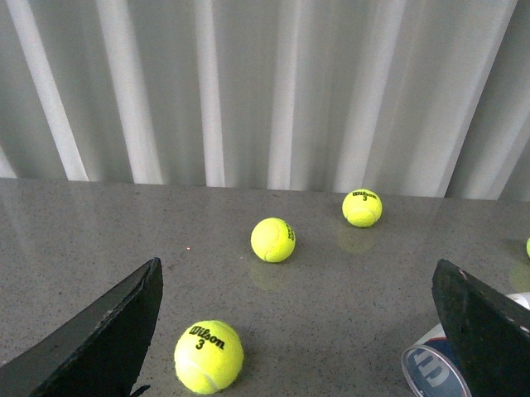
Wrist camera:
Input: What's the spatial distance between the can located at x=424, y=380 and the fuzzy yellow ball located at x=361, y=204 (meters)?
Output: 0.306 meters
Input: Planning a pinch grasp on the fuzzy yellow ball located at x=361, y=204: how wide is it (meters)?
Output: 0.068 meters
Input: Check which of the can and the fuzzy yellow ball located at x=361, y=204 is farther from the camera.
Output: The fuzzy yellow ball
